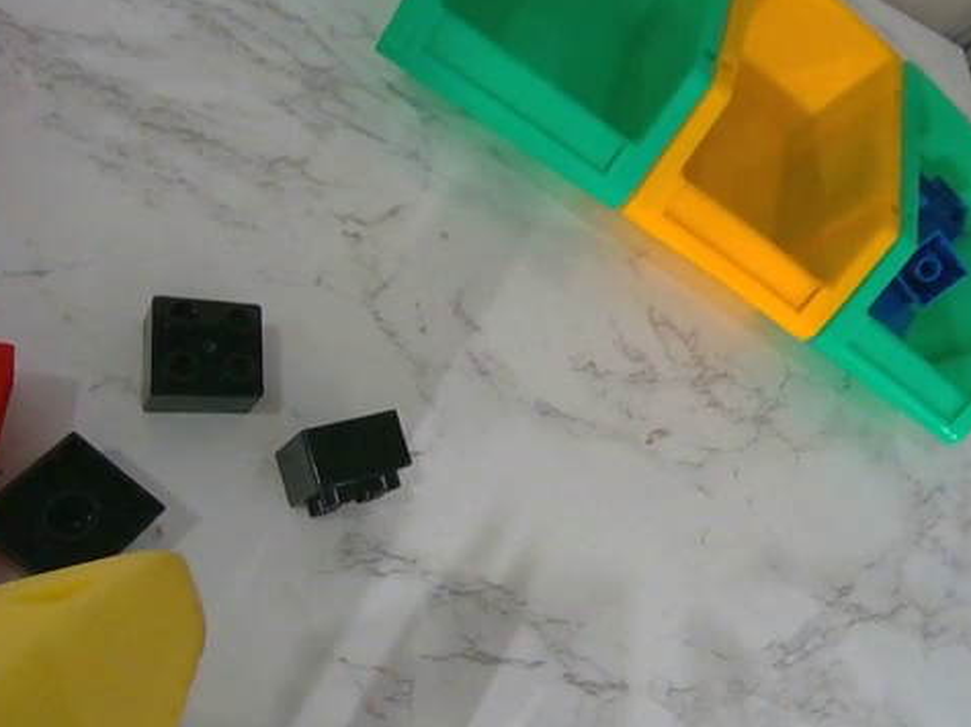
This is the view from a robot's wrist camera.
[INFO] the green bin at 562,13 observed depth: 415 millimeters.
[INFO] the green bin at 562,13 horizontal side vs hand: Left.
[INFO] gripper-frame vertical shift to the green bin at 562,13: 20 millimeters up.
